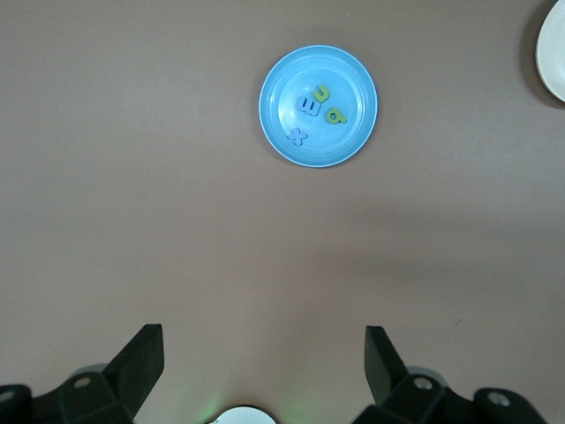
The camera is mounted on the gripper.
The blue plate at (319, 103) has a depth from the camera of 0.590 metres.
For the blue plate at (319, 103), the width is 0.200 metres.
